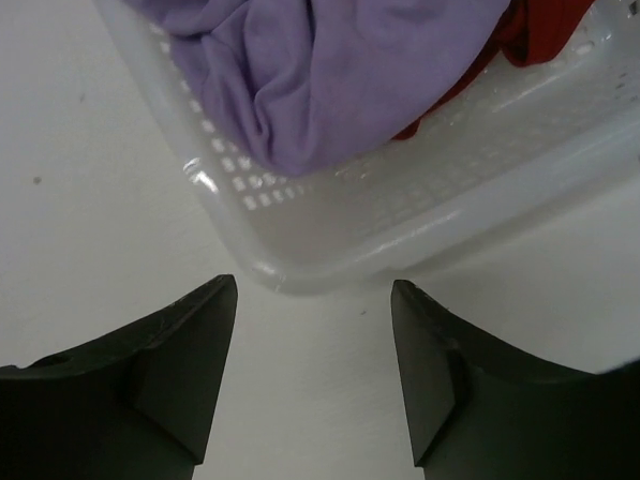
Query: what depth is the lavender shirt at x=340, y=65 at
Measure in millimeters.
Result: 179 mm
Query: What's the distance to the spot at pixel x=378, y=25 from the camera position (millimeters)?
Result: 174 mm
Query: camera to the spot at pixel x=174, y=321 distance pls
Measure in millimeters.
Result: 102 mm
